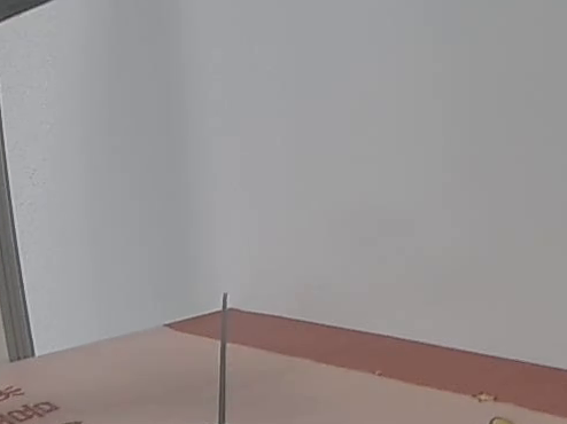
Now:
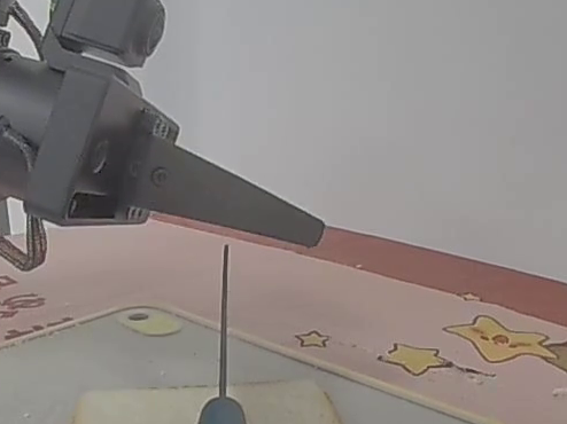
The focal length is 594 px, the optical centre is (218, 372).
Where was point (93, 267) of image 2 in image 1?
[128, 387]
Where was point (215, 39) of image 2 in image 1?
[223, 155]
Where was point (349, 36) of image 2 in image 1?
[351, 150]
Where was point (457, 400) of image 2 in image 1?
out of view
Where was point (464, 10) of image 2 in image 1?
[457, 122]
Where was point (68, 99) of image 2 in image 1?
moved
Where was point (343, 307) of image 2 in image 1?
[368, 421]
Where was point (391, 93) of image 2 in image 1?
[395, 202]
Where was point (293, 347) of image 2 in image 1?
out of view
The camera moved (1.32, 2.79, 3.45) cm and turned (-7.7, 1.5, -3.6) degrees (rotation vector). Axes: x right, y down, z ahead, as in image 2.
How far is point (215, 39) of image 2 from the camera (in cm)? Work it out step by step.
Same point in image 1: (223, 155)
Lens distortion: too large to triangulate
Estimated depth ≈ 69.1 cm
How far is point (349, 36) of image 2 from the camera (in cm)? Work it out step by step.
Same point in image 1: (351, 150)
Lens distortion: too large to triangulate
Estimated depth ≈ 54.2 cm
